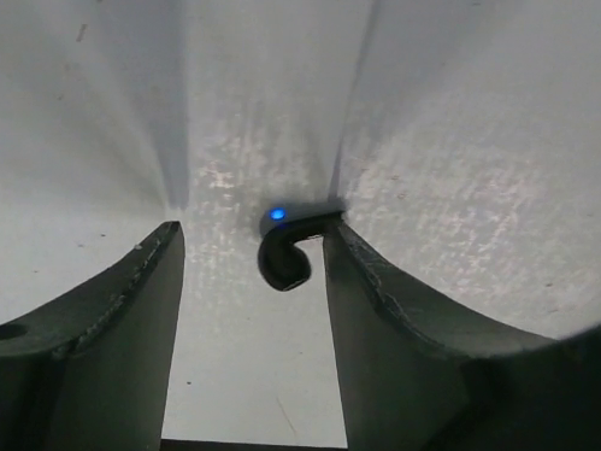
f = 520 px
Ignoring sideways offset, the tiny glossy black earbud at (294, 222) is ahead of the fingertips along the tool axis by 7 millimetres.
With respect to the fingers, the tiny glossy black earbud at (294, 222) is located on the right.
